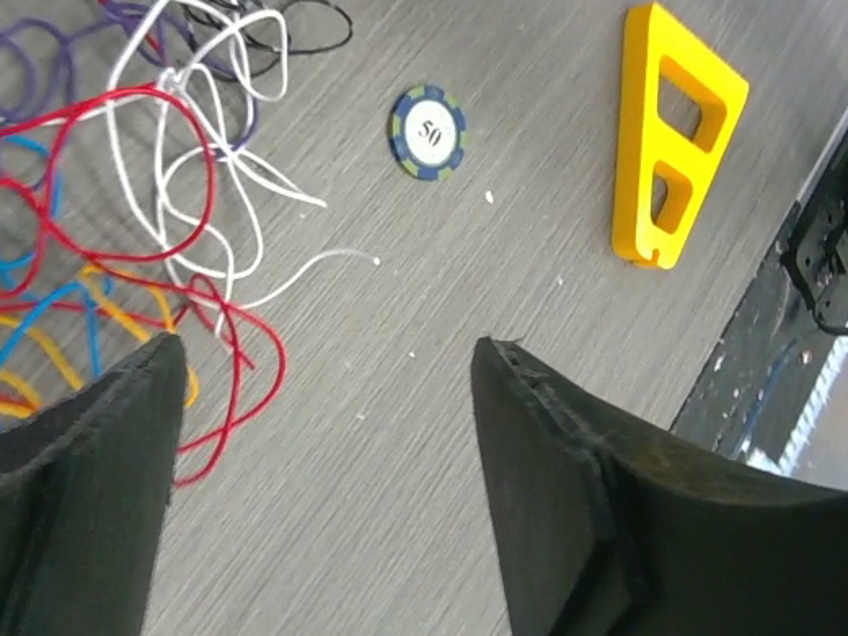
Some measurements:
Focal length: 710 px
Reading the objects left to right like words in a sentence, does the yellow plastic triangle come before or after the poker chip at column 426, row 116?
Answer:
after
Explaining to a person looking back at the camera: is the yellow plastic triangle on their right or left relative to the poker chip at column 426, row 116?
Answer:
left
